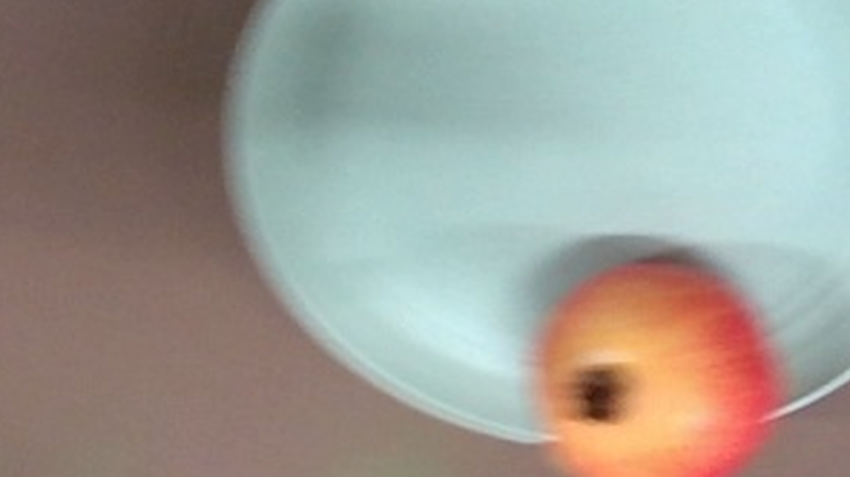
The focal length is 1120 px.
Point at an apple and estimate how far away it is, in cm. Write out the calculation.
Location: (659, 386)
Edge pixels: (545, 417), (765, 344)
Size in pixels = √((765 − 545)² + (417 − 344)²) = 232 px
Physical size ≈ 6.9 cm
Depth = focal length × physical size ÷ size in pixels = 1120 × 6.9 ÷ 232 = 33.3 cm
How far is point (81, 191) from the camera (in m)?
0.420
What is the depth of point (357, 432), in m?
0.470
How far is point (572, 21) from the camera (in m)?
0.332
